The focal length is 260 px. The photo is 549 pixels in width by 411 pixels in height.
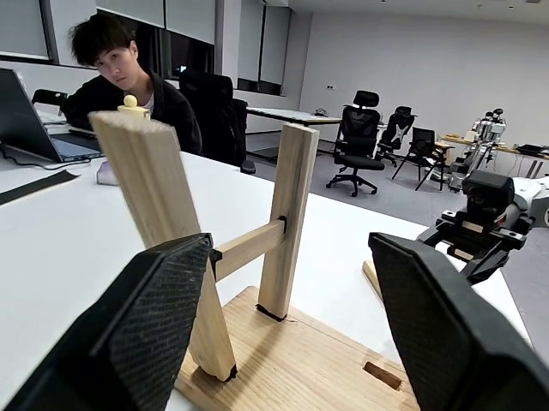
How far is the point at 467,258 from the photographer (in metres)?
0.281

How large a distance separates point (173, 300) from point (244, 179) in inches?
29.86

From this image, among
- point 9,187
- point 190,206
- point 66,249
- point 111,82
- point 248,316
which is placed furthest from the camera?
point 111,82

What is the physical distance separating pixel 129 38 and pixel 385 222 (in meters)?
1.106

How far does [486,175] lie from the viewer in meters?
0.250

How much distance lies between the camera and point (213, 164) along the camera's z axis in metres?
0.901

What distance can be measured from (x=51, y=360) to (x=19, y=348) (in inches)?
12.78

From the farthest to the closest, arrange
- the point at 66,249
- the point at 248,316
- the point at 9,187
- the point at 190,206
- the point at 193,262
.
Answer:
1. the point at 9,187
2. the point at 66,249
3. the point at 248,316
4. the point at 190,206
5. the point at 193,262

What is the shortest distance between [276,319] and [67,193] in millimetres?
550

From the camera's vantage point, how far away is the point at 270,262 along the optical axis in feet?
0.944

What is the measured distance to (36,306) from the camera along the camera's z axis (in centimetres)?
30.2

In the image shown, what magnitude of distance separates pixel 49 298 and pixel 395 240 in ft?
1.331

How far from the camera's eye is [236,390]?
230 millimetres

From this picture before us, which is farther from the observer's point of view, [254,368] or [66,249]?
[66,249]

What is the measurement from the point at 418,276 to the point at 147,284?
65mm

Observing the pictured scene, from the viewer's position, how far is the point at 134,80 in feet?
3.313

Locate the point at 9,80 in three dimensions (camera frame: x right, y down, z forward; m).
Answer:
(-0.641, -0.333, 0.594)

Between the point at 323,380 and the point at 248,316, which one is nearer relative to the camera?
the point at 323,380

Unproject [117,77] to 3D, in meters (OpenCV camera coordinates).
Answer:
(-0.615, -0.538, 0.965)

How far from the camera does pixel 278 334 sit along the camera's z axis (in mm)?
290

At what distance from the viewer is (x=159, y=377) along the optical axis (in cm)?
6.3

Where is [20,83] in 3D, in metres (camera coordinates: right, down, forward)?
(-0.607, -0.321, 0.588)

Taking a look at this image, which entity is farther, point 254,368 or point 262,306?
point 262,306
